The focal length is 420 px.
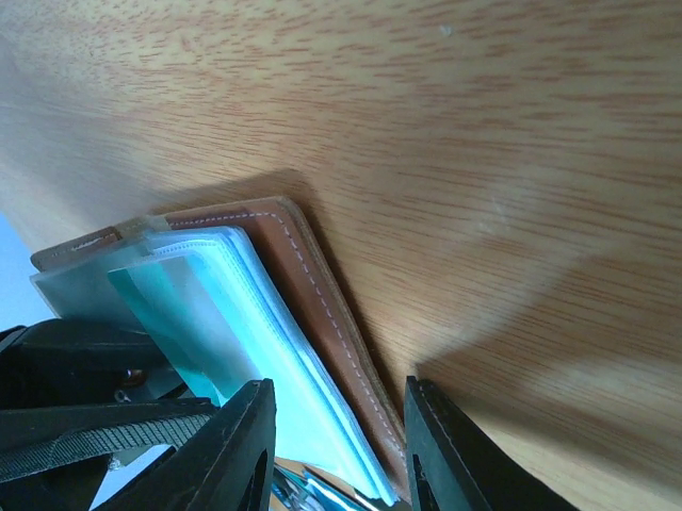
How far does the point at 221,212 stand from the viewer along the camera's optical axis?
0.10 meters

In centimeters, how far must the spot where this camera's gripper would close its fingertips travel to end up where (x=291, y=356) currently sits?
1.7

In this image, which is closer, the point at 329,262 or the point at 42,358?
the point at 329,262

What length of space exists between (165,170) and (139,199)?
0.03m

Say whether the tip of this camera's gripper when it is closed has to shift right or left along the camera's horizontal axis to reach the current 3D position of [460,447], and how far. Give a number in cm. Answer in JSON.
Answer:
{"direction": "right", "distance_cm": 1.8}

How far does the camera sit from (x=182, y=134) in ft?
0.33

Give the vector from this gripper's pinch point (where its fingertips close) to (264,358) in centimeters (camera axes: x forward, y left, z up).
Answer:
(2.2, 2.1, 0.4)

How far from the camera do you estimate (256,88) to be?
0.07m

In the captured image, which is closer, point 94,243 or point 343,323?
point 343,323

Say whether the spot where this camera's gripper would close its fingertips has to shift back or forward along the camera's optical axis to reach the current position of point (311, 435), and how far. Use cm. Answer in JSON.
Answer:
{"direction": "forward", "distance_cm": 3.6}

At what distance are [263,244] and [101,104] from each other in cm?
7.1

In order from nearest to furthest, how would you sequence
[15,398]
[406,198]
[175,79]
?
[406,198] → [175,79] → [15,398]

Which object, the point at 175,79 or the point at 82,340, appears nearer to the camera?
the point at 175,79

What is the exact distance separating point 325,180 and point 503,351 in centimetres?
4.3

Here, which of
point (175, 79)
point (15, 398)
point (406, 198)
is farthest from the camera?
point (15, 398)

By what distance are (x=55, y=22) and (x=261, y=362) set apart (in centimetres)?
10.6

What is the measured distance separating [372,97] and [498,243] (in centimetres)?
2.8

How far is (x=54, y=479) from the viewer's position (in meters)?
0.15

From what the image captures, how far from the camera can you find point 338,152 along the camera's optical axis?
70mm

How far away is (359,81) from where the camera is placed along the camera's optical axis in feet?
0.20

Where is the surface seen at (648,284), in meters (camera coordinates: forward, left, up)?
(0.050, -0.037, -0.004)

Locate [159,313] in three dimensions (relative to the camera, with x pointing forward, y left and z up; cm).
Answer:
(14.0, 6.0, -2.0)

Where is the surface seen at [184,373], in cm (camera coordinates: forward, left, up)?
(15.3, 5.6, -4.4)

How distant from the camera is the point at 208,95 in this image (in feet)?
0.28

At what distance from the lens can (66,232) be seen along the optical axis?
0.25 meters

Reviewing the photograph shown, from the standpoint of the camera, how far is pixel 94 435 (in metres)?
0.11

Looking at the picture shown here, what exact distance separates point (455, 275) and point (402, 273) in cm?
1.1
